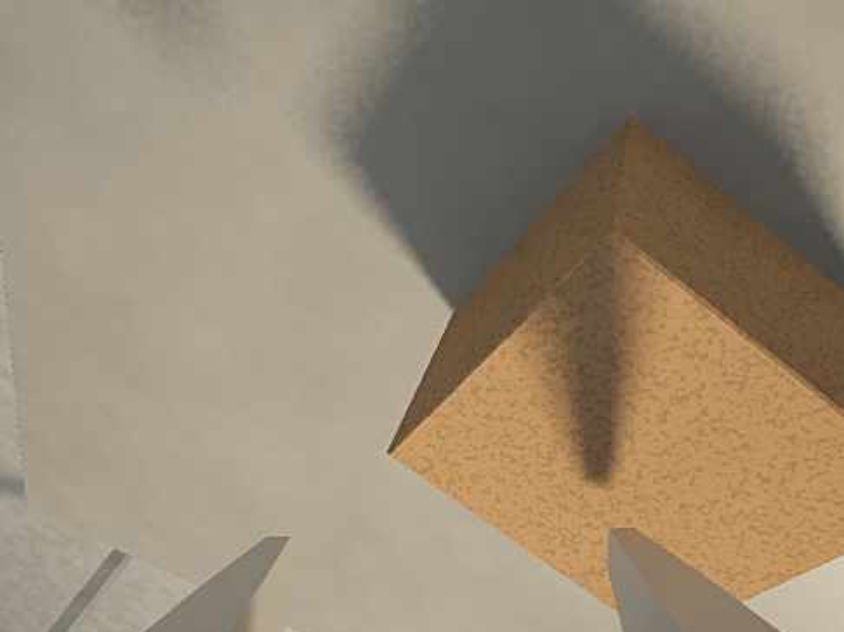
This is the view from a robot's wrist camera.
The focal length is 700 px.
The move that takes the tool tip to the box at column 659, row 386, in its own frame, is 0.05 metres to the right, 0.04 metres up and 0.00 metres back.
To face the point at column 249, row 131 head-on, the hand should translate 0.07 metres to the left and 0.09 metres up.
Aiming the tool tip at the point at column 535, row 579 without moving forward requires 0.04 metres to the right and 0.10 metres down.
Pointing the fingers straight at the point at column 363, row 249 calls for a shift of 0.03 metres to the left and 0.05 metres up.
